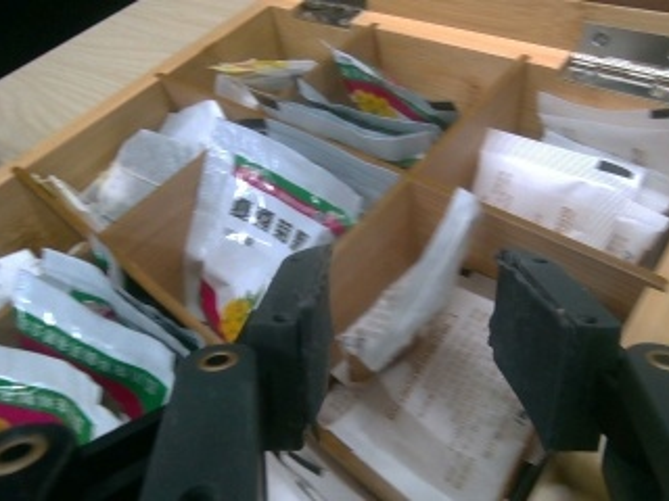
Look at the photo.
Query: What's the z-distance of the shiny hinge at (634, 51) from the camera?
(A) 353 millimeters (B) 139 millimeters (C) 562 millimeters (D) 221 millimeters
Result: B
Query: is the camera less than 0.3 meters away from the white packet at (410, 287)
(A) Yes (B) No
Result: A
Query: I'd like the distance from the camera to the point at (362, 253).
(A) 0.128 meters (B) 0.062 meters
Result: A
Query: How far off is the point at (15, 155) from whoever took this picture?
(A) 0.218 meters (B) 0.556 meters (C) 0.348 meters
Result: C
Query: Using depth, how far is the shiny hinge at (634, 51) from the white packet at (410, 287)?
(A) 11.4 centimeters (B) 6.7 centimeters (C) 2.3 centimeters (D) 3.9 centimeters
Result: A
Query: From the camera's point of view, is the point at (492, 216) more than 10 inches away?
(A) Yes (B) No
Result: B
